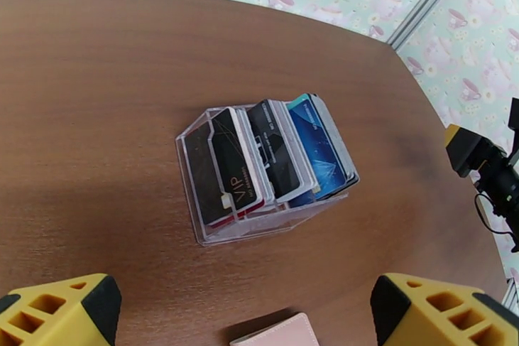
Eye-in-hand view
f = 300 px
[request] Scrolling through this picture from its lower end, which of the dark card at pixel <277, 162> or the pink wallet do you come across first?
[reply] the pink wallet
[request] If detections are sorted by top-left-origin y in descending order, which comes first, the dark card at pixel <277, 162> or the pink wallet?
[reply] the pink wallet
